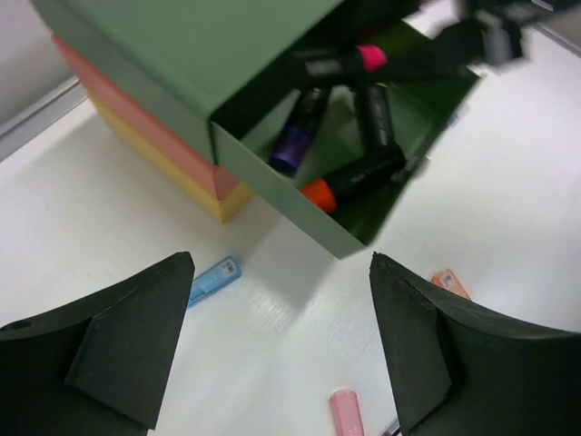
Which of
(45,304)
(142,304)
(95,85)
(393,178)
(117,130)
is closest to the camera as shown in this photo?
(142,304)

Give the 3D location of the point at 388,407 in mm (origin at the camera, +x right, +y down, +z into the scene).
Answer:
(102, 204, 381)

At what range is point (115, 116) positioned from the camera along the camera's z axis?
37.9 centimetres

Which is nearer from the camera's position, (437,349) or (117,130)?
(437,349)

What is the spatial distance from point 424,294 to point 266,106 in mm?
235

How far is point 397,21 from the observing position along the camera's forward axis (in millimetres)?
242

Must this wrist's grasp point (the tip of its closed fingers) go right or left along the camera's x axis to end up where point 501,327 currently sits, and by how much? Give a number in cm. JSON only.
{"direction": "right", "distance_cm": 4.9}

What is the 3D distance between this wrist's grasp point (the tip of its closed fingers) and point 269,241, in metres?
0.280

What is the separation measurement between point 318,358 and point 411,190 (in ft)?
0.811

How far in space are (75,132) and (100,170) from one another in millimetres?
65

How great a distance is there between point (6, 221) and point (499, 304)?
590mm

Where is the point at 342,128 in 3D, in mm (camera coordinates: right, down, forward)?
(43, -80, 317)

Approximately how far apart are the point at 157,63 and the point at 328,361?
329mm

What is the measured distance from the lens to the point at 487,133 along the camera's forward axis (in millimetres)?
525

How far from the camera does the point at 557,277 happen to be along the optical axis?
459mm

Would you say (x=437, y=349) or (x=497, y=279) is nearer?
(x=437, y=349)

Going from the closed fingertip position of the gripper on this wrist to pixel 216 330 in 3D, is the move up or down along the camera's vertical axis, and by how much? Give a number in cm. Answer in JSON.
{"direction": "down", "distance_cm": 10.3}

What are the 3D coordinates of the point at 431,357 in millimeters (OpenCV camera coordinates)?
(33, 33, 84)

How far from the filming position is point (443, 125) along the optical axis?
29.1cm

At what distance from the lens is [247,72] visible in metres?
0.238

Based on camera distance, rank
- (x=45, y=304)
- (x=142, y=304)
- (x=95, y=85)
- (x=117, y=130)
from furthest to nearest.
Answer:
(x=117, y=130), (x=45, y=304), (x=95, y=85), (x=142, y=304)

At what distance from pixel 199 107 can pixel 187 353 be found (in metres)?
0.266

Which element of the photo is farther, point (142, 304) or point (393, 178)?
point (393, 178)

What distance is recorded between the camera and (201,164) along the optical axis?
293 mm

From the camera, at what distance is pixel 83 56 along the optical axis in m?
0.293

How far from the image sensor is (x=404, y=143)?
0.325m

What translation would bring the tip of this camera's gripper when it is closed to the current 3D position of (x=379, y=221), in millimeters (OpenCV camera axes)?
(69, -17, 112)
